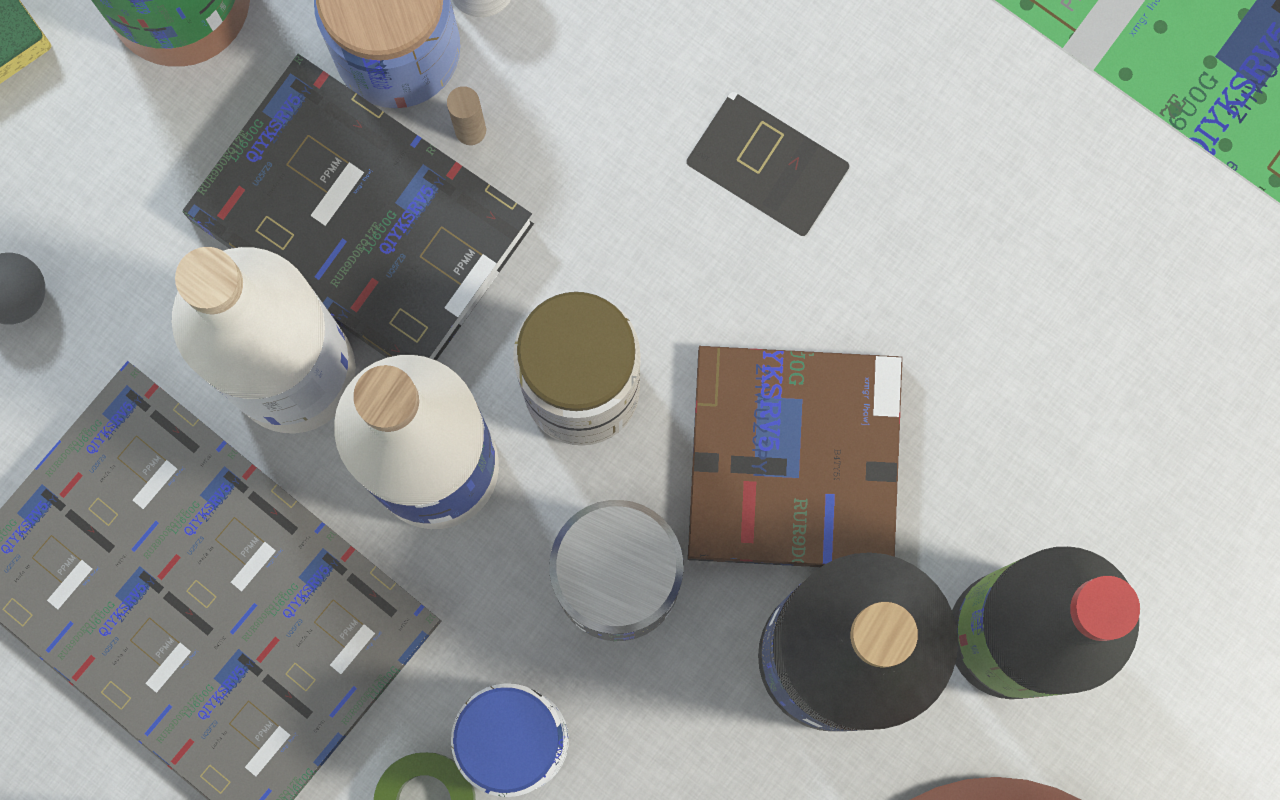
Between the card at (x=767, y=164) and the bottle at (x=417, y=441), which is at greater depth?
card
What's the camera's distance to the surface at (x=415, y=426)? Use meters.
1.21
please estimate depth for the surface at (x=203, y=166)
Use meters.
1.50
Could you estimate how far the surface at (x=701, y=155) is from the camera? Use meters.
1.50
